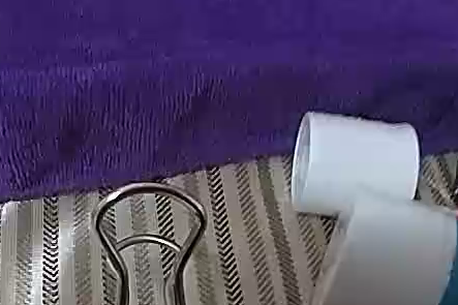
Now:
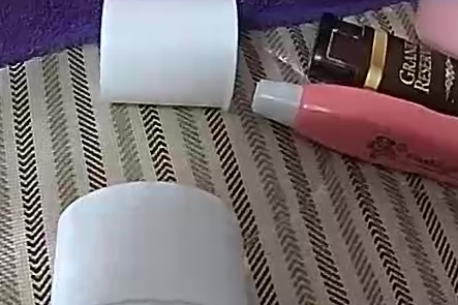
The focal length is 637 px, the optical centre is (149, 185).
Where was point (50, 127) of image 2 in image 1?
[246, 230]
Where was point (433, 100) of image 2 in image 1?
out of view
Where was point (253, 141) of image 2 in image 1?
hidden
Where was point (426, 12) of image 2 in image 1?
out of view
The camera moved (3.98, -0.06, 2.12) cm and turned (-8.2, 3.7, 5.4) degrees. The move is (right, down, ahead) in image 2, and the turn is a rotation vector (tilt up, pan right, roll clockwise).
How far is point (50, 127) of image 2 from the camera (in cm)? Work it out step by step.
Match in image 1: (246, 230)
Lens distortion: small
Corrected for the turn = (246, 230) rotated by (8.2, -3.7, -5.4) degrees = (204, 131)
Disparity in x = 204 − 50 = 154 px
Pixels from centre = 204 − 149 = 55 px
Depth = (focal length × move right − pixels from centre × move ahead) / disparity = (637 × 3.98 − 55 × 2.12) / 154 = (2535.26 − 116.6) / 154 = 2418.66 / 154 = 15.7 cm
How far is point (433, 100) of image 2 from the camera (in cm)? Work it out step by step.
Match in image 1: out of view, so can't triangulate
Estimated depth ≈ 15.5 cm
